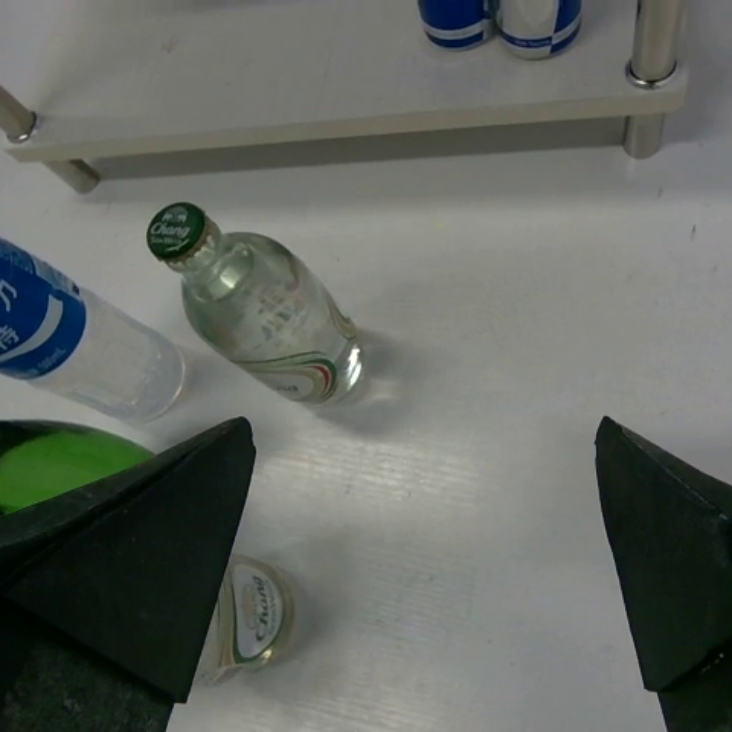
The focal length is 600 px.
Q1. Which of these is closer to the viewer: the small Pocari Sweat bottle at (19, 319) or the green-and-gold cap?
A1. The green-and-gold cap.

Q2. Any idea how wide the green-and-gold cap is? Answer in centimetres.
A2. About 2.7 cm.

